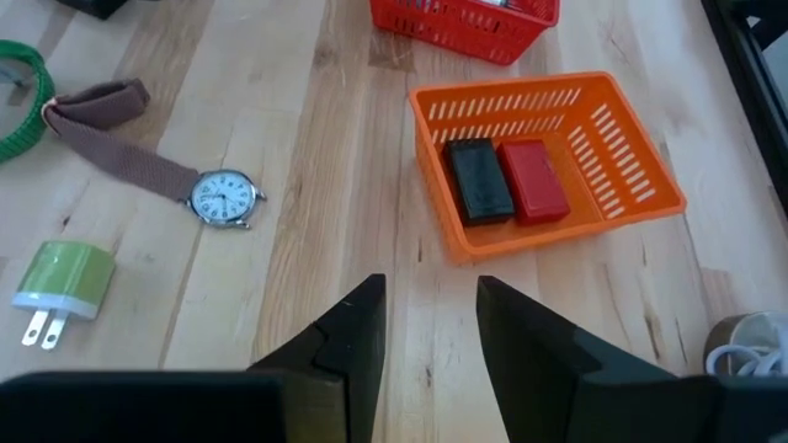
Prompt: Should the hand be moved left or right to match up with the orange basket located at column 596, row 158?
Response: Right

Prompt: How far in the gripper's pointing direction does the black block located at column 479, row 179 lie beyond the fingertips?
Response: Around 6.8 inches

Prompt: Quick sanity check: is the red block located at column 532, row 180 closer than 6 inches to the end effector tips? Return a boolean.
Response: False

Prompt: The brown-strap watch located at column 186, row 174 is on the left or the right of the end effector?
Response: Left

Prompt: The green charger located at column 62, row 289 sits on which side of the fingers, left or right?
Response: Left

Prompt: How far does the black block located at column 479, row 179 sit to either side of the jaws?
Response: Right: 1.8 inches

